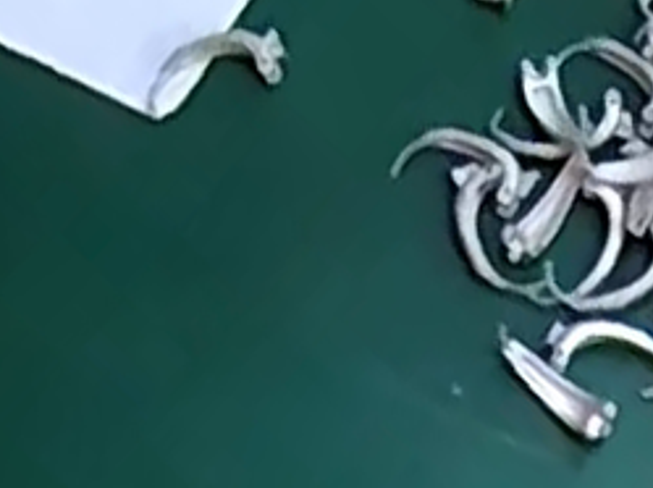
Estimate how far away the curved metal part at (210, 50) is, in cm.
27.7
